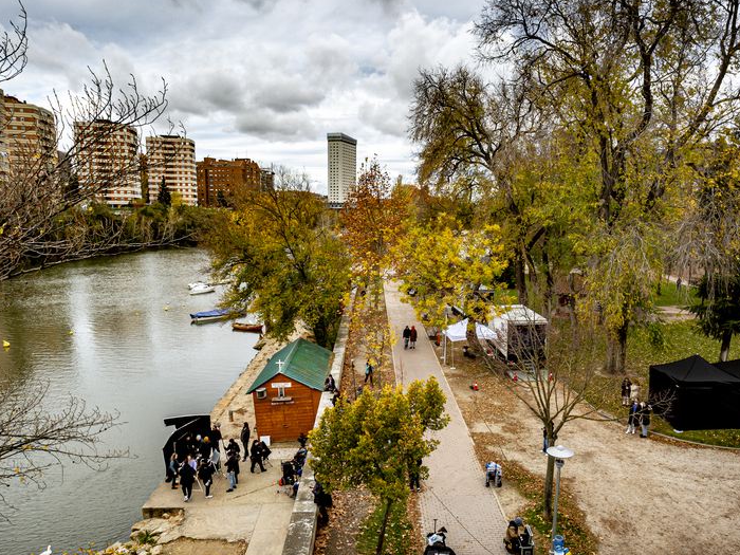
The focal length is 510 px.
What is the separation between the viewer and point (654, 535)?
9636mm

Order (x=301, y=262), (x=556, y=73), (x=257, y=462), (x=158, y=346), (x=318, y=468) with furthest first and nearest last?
(x=158, y=346) → (x=301, y=262) → (x=556, y=73) → (x=257, y=462) → (x=318, y=468)

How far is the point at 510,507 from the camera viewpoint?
1105 cm

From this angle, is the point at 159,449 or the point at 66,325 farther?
the point at 66,325

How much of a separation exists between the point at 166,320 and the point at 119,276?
24.9m

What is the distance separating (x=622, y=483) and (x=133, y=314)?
124 feet

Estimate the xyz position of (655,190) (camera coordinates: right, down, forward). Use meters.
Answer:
(9.70, -2.88, 16.77)

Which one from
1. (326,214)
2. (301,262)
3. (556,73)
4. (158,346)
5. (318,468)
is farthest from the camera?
(326,214)

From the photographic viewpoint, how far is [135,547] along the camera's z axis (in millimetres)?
11640

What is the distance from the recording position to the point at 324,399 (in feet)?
55.8

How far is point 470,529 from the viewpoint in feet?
33.8

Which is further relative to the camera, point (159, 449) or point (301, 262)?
point (301, 262)

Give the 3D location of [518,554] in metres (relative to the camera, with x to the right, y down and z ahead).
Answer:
(2.96, 5.49, 9.34)

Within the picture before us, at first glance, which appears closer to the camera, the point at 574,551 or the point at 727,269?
the point at 574,551

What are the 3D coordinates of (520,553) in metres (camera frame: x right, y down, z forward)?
(2.96, 5.41, 9.24)

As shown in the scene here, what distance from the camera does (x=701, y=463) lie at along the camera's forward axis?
41.2ft

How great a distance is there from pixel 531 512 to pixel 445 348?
12.5m

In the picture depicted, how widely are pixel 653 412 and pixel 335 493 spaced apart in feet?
33.8

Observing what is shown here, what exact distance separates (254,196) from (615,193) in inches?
690

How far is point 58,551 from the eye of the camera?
1269 cm

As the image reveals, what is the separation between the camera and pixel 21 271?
7.88m

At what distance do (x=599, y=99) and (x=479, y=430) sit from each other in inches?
453

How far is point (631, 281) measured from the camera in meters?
15.8
